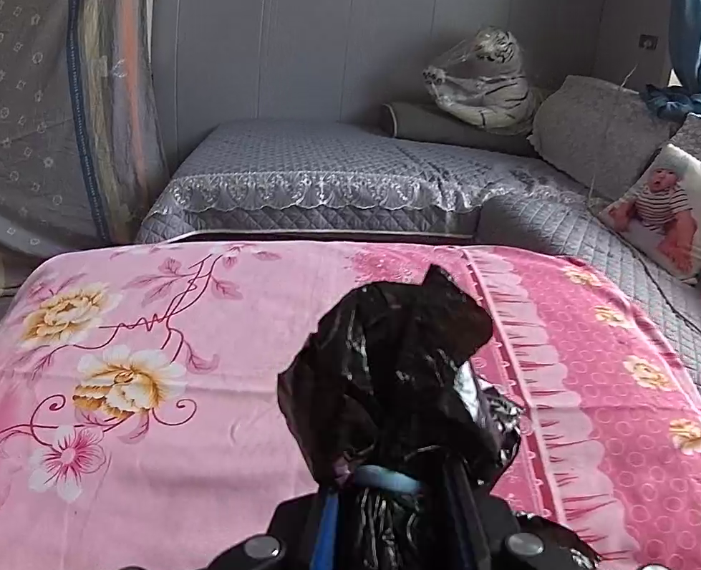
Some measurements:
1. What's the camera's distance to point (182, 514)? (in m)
0.22 m
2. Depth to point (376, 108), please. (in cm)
207 cm
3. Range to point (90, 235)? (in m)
1.59 m
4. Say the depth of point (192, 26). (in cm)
172 cm
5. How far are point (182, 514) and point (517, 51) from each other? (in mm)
2127 mm
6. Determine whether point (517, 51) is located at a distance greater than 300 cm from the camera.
no
